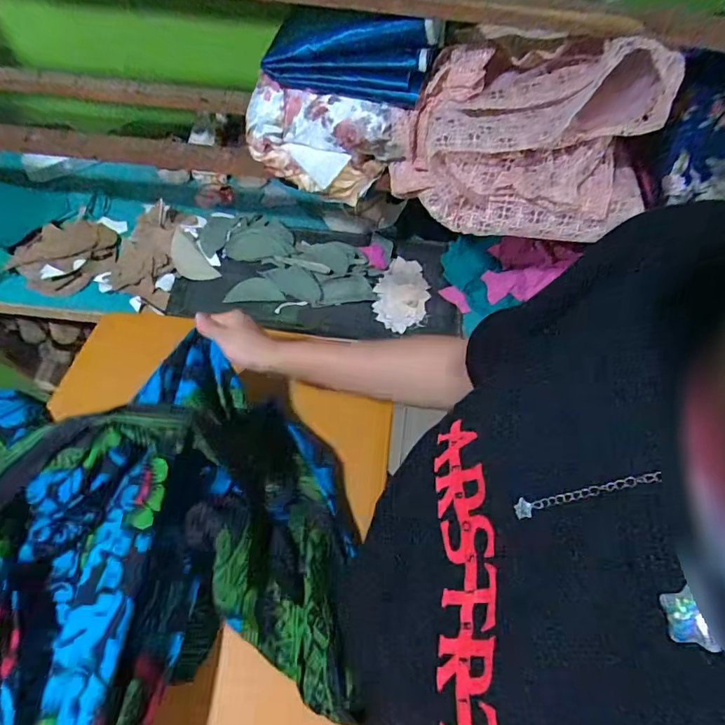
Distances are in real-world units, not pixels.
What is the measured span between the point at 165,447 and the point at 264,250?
542 mm

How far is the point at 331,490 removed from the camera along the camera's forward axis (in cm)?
57.3

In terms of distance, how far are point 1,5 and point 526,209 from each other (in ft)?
3.18

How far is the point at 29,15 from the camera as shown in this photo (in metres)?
0.86

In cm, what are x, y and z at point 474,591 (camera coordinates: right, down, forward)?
(5.3, 10.9, 22.9)

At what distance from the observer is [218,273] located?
0.90 m

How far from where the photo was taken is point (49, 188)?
3.317 ft

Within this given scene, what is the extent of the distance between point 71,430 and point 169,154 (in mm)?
434

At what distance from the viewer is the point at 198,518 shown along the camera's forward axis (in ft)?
1.66

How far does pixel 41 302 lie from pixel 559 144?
88.8 cm

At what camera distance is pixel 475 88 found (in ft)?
1.94

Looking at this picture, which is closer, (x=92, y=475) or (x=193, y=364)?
(x=92, y=475)

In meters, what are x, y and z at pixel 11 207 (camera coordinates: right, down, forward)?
(-0.690, -0.304, 0.951)

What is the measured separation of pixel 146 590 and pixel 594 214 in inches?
25.75

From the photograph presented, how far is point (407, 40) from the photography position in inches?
21.73

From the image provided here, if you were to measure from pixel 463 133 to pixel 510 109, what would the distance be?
0.08 meters

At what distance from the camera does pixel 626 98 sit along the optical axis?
0.53 metres

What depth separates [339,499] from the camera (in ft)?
1.91

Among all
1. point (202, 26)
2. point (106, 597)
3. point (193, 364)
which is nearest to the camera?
point (106, 597)

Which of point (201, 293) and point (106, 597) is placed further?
point (201, 293)

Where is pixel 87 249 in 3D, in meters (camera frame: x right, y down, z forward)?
(-0.518, -0.213, 0.911)

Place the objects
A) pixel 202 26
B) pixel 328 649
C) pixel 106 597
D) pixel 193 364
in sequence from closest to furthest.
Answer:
pixel 106 597 → pixel 328 649 → pixel 193 364 → pixel 202 26

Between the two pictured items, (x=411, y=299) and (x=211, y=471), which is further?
(x=411, y=299)
